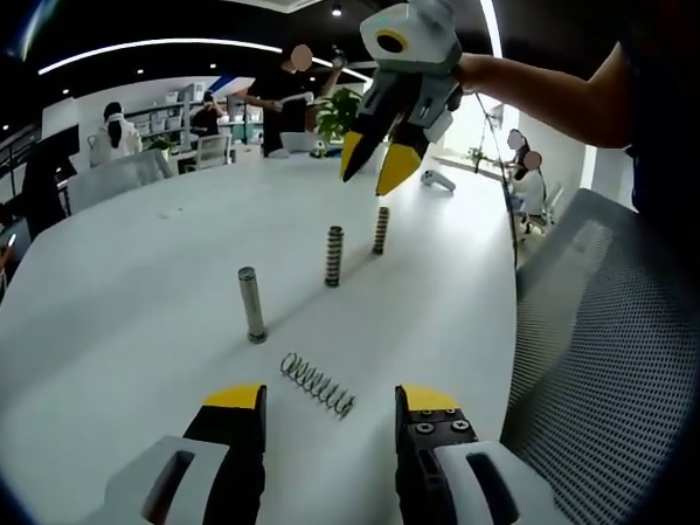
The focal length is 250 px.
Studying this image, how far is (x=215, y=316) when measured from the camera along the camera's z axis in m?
0.19

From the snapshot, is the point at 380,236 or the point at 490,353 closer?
the point at 490,353

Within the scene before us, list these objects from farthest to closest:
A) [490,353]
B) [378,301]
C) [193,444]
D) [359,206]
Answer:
[359,206] > [378,301] > [490,353] > [193,444]

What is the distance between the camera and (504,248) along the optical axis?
15.05 inches

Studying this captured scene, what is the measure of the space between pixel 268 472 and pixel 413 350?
134mm

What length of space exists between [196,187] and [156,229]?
345 millimetres

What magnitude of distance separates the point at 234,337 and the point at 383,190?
0.560 feet

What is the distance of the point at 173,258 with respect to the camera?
0.862ft

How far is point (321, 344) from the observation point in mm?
176

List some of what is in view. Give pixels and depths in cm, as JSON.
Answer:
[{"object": "bare pin", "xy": [249, 303], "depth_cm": 15.4}, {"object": "loose spring", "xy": [317, 384], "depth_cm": 14.6}]

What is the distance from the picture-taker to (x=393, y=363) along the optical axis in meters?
0.17

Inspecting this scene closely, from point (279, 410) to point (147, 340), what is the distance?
0.430 ft

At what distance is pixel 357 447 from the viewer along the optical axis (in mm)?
109

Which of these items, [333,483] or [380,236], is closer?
[333,483]

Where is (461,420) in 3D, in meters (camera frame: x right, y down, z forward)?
(0.043, 0.059, 0.073)

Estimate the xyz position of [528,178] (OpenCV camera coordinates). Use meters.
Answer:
(2.263, -1.082, 2.392)

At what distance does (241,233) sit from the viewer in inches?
13.36

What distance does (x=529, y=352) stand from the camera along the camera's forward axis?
0.18 metres
